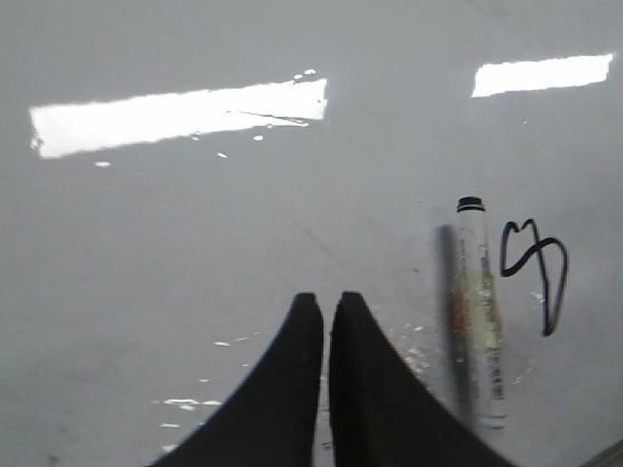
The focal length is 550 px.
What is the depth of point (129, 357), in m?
0.230
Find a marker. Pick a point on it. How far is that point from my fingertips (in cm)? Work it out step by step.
Where the fingertips would meet: at (329, 332), depth ~ 11.6 cm
Marker: at (476, 284), depth ~ 29.9 cm
Forward = object depth - fingertip depth = 29.9 - 11.6 = 18.3 cm
Right of the fingertips ~ 7.9 cm
Down from the fingertips ~ 2.6 cm
Straight-line distance = sqrt(forward**2 + right**2 + down**2) = sqrt(18.3**2 + 7.9**2 + 2.6**2) = 20.1 cm
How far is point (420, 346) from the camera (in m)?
0.291
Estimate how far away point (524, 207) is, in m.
0.361
